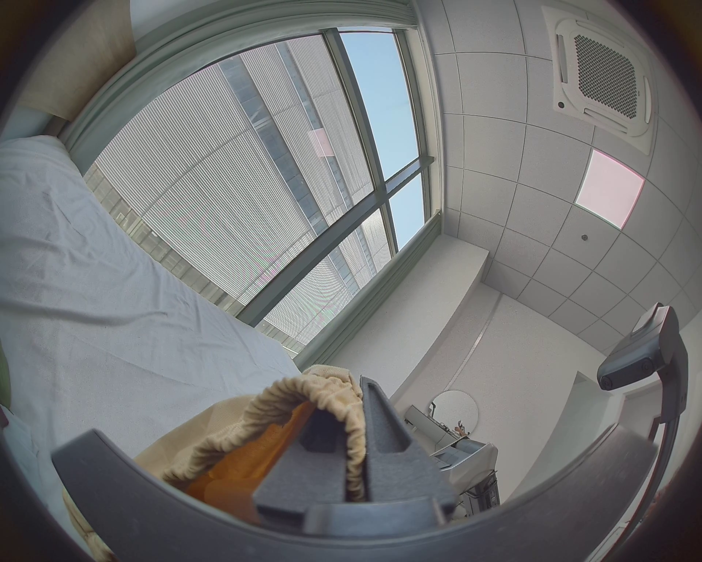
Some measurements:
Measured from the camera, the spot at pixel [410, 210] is 7 ft away.
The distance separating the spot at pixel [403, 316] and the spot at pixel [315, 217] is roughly 5 ft.
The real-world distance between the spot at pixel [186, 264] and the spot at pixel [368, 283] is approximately 5 ft.
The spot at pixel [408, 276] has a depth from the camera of 8 ft.
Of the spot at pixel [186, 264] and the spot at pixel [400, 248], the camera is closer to the spot at pixel [186, 264].
